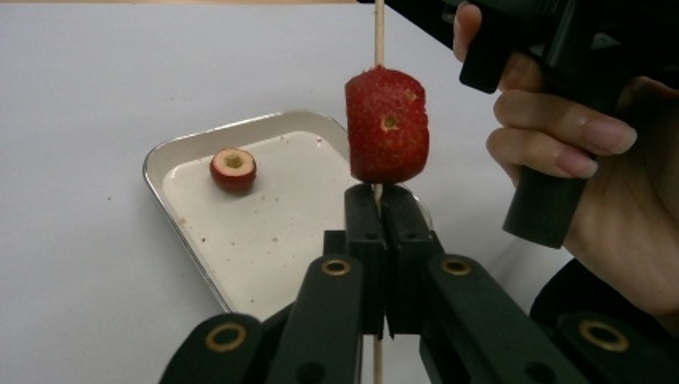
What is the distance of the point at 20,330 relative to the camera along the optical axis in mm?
152

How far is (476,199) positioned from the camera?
301 millimetres

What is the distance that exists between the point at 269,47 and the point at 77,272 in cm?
29.9

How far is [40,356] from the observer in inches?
5.82

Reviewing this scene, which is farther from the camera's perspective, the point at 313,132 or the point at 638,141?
the point at 313,132

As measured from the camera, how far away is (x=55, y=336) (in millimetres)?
154

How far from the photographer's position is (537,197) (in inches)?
5.55

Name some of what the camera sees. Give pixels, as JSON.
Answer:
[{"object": "thin wooden skewer", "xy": [380, 29]}]

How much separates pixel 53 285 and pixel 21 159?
0.095 meters

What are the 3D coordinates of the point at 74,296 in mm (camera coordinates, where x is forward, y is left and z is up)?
(166, 128, -51)

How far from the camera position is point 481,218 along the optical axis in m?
0.285

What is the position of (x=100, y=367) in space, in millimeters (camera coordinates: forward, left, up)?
(150, 104, -76)

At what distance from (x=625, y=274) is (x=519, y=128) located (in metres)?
0.077

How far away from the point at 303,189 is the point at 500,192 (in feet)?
0.605

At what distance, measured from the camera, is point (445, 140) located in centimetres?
35.3

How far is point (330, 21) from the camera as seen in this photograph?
48.4cm

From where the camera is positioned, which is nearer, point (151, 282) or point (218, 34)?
point (151, 282)

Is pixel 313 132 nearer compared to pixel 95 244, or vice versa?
pixel 95 244
